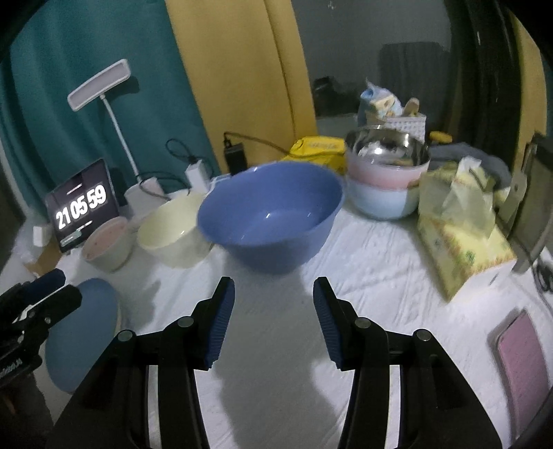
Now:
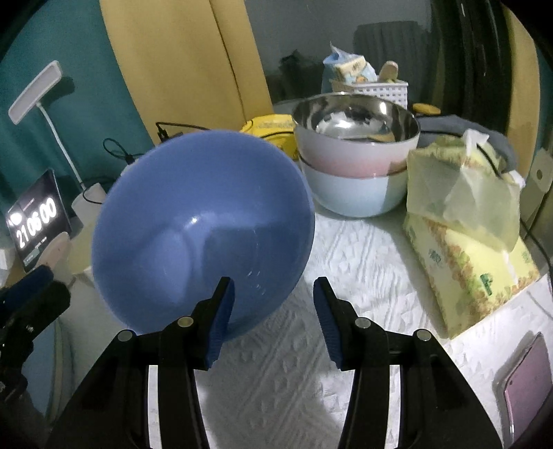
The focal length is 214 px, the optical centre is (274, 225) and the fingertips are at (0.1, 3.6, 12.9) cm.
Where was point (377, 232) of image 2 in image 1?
[399, 230]
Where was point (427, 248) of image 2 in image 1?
[432, 239]
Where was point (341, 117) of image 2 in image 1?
[376, 145]
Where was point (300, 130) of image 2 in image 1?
[348, 154]
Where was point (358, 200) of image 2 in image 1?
[386, 207]
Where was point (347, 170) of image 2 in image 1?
[379, 185]
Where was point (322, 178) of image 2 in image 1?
[361, 190]
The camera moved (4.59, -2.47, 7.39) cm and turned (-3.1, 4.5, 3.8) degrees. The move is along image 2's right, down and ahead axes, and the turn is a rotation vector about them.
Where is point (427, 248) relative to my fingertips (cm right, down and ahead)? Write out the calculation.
Match in image 1: (432, 239)
Lens distortion: too large to triangulate
Estimated depth ≈ 13.5 cm
Right of the camera ≈ 12.0 cm
Down from the camera ≈ 1.7 cm
Offset = (right, down, depth) − fingertips = (12.0, 1.7, 13.5) − (0.1, 3.6, 12.9) = (11.9, -1.9, 0.6) cm
Between the fingers? no
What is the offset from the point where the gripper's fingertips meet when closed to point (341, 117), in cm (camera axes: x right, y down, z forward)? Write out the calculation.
Match in image 1: (376, 145)
Lens distortion: too large to triangulate
Estimated depth ≈ 19.0 cm
Right of the camera ≈ 6.9 cm
Down from the camera ≈ -11.1 cm
Offset = (right, down, depth) − fingertips = (6.9, -11.1, 19.0) − (0.1, 3.6, 12.9) = (6.8, -14.7, 6.1) cm
Between the fingers? no
